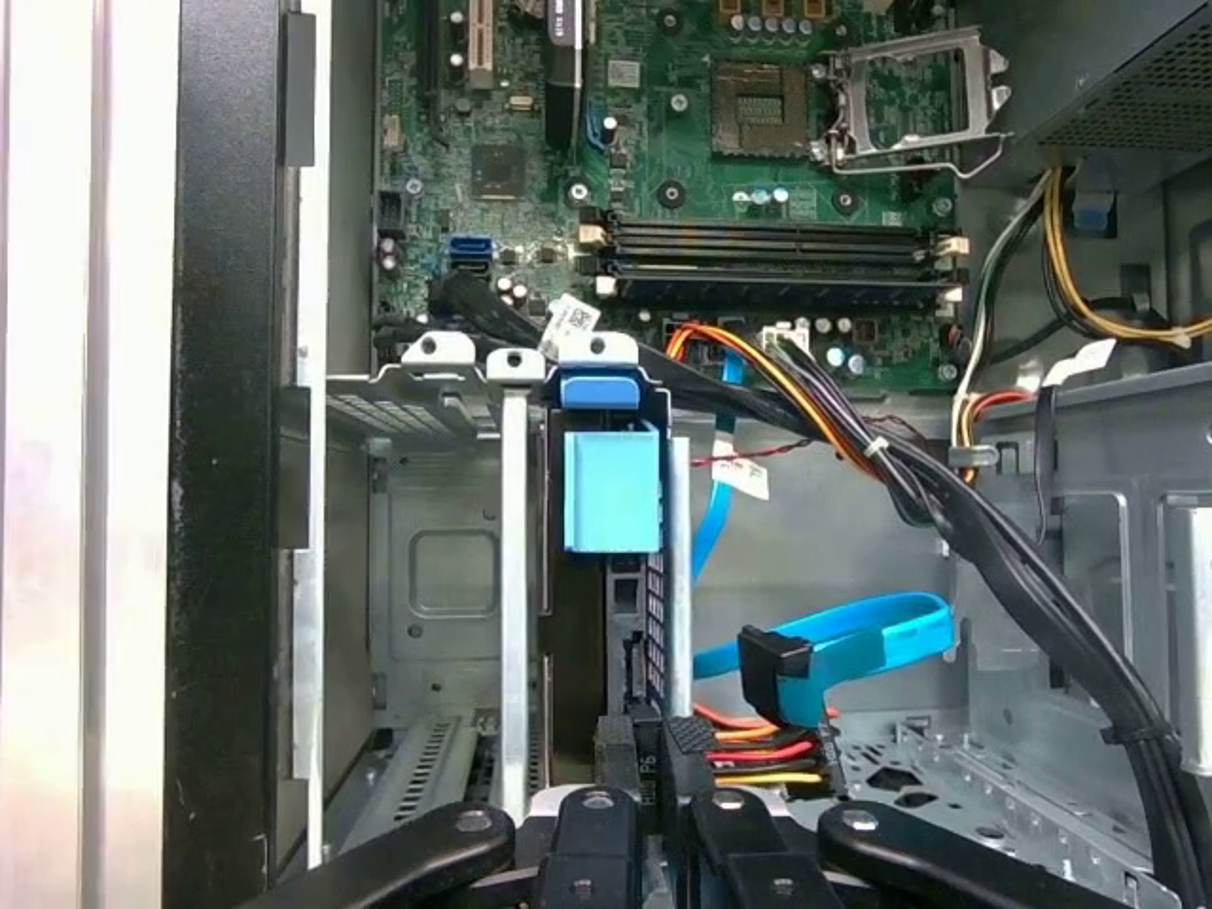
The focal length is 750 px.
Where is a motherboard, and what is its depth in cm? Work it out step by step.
Location: (612, 152)
Endpoints: (377, 197), (953, 197)
Apparent size = 953 − 377 = 576 px
Real size ≈ 24.0 cm
Depth = focal length × real size ÷ apparent size = 750 × 24.0 ÷ 576 = 31.2 cm
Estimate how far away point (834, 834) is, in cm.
10.3
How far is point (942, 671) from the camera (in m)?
0.329
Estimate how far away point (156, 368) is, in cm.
13.9
